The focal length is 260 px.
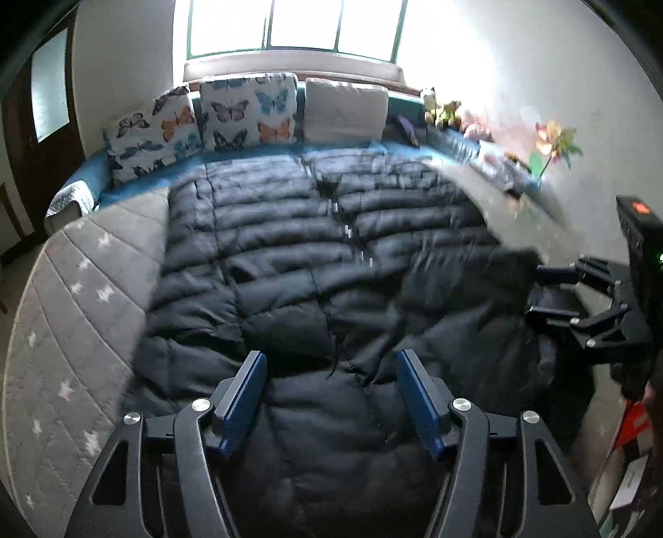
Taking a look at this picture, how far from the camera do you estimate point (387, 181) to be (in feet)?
1.129

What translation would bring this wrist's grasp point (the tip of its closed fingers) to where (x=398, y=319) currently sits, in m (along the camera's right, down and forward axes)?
(0.048, -0.011, 0.054)

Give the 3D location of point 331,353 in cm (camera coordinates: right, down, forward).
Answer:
(-0.1, 4.2, 16.1)

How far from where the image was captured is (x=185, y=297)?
7.00 inches

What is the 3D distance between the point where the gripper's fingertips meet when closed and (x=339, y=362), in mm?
30

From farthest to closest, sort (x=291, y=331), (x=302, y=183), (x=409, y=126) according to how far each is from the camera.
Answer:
(x=409, y=126) > (x=302, y=183) > (x=291, y=331)

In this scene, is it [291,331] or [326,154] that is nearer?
[291,331]

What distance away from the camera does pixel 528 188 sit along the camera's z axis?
3.545ft

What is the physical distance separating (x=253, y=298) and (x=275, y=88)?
1663 millimetres

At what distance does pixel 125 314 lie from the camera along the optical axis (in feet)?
0.700

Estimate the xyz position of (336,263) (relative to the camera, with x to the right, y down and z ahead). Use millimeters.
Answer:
(2, -20, 216)

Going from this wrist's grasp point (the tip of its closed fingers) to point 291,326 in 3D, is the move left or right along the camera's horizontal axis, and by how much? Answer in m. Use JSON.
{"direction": "left", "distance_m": 0.028}

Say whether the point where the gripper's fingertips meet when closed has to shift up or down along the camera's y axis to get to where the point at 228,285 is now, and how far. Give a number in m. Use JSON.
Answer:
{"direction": "up", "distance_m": 0.036}

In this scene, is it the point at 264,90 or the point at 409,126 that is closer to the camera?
the point at 264,90

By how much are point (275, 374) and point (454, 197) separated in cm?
32.3

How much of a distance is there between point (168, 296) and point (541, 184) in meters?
1.774

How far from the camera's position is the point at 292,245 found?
228 millimetres

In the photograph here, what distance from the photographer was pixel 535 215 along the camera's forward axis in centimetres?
48.0

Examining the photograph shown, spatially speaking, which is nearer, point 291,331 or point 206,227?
point 291,331

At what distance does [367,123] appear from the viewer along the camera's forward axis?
1530mm

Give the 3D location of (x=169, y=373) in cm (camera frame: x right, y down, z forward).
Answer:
(-10.4, 5.5, 13.1)

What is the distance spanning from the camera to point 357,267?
214 millimetres

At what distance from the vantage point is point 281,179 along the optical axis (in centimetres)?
31.5

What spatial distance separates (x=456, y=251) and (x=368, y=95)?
1.737 metres

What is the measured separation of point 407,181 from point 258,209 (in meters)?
0.222

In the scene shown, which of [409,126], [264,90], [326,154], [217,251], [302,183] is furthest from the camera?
[409,126]

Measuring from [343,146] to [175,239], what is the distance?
1525 millimetres
